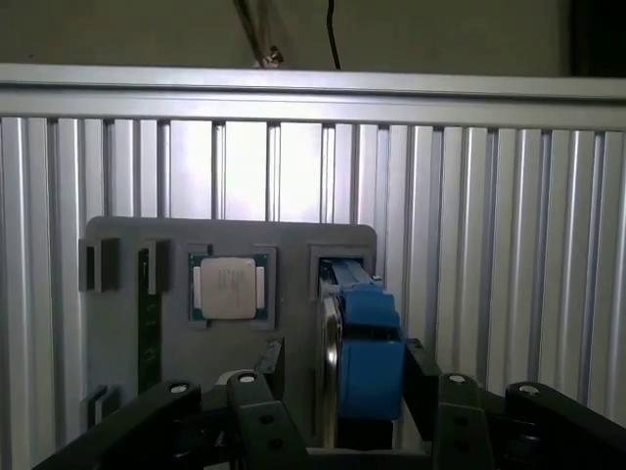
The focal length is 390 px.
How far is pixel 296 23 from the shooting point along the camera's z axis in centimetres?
102.2

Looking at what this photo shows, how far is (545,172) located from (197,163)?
0.25 m

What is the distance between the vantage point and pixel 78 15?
103.4cm

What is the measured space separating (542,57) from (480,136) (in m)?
1.01

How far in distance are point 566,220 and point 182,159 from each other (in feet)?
0.94

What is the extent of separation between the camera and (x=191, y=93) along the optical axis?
0.27 meters

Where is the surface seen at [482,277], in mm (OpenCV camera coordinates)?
(125, 28, 285)

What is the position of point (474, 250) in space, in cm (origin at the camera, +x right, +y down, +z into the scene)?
(11.8, 0.8, 28.3)

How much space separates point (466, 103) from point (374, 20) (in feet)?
2.98

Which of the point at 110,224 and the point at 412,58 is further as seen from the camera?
the point at 412,58

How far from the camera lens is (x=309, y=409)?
0.28 m

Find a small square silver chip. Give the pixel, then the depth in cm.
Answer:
(227, 288), 26.0 cm

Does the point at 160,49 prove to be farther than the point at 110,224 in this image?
Yes

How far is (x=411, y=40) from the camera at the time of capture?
3.413 ft

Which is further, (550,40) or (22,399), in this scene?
(550,40)

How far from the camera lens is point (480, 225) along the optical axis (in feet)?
0.93

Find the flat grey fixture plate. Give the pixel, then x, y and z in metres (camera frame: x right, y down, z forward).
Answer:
(293, 236), at (-0.014, -0.002, 0.272)

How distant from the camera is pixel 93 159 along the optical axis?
27.5 cm

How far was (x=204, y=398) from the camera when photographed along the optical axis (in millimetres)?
105
